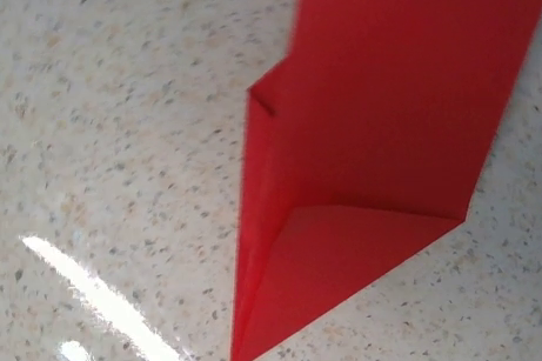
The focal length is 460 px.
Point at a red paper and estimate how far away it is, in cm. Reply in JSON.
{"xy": [374, 121], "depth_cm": 18.4}
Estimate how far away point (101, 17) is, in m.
0.209
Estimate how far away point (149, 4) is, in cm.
20.7
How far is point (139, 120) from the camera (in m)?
0.211
